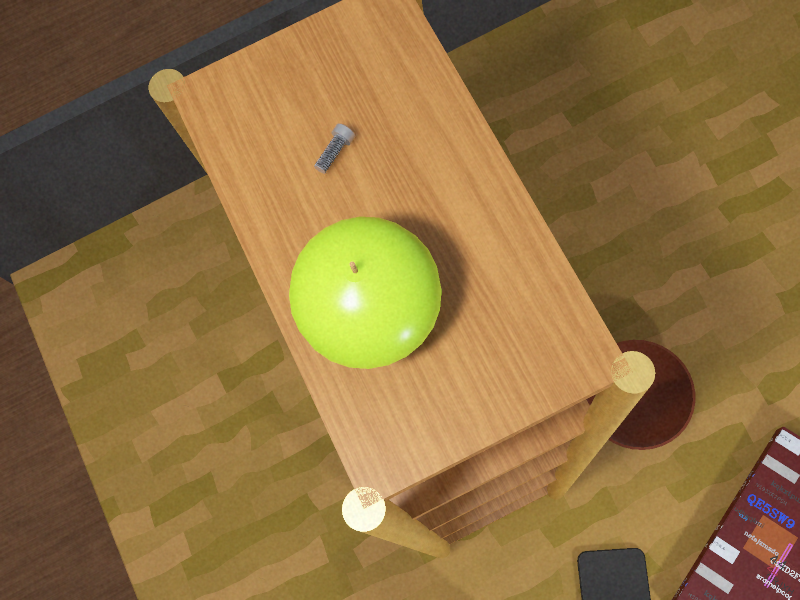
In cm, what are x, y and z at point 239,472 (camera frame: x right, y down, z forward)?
(-19.7, 21.2, 115.6)

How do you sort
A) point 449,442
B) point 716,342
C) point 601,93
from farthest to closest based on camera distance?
point 601,93, point 716,342, point 449,442

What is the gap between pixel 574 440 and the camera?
2.316 ft

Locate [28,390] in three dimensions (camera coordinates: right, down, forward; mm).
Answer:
(-790, 192, 2003)

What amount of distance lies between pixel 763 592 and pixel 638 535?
0.143m

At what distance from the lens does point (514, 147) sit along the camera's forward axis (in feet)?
4.074

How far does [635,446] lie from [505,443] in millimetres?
494

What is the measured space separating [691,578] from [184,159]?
79.4 centimetres

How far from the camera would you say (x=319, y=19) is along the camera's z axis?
21.69 inches

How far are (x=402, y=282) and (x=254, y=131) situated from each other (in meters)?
0.158

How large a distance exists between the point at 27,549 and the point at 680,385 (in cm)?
140.6

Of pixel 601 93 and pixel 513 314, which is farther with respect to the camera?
pixel 601 93

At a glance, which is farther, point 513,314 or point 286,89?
point 286,89

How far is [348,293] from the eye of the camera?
0.430m

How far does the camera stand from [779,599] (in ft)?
3.374

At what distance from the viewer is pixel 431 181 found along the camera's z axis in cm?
51.5

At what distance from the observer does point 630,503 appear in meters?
1.100

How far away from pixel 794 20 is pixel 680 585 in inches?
29.48

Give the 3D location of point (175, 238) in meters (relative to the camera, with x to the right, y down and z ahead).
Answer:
(-0.299, -0.082, 1.254)

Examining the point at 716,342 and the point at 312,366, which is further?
the point at 716,342

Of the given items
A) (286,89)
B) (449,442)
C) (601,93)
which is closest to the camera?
(449,442)

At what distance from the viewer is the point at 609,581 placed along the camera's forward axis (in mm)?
1070

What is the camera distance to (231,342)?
1.205m
